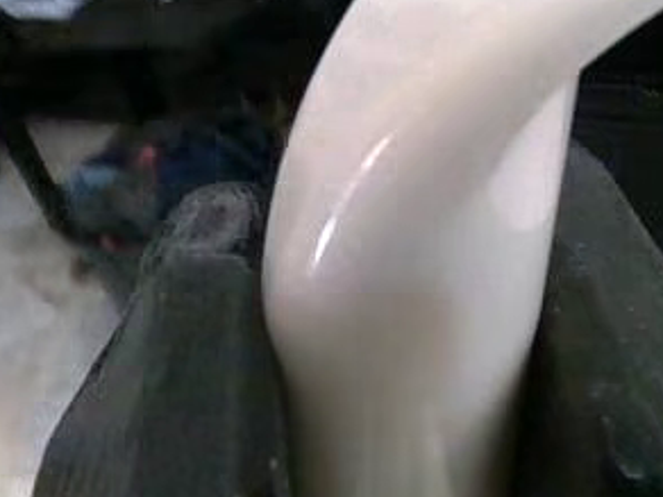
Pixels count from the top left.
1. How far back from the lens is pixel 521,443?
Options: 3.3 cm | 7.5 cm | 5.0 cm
7.5 cm
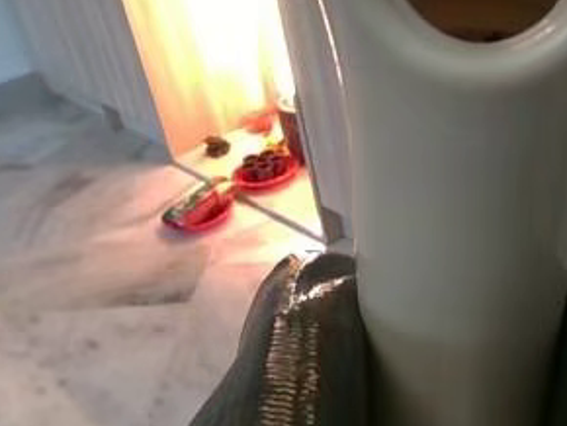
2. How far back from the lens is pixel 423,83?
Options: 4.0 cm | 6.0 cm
6.0 cm
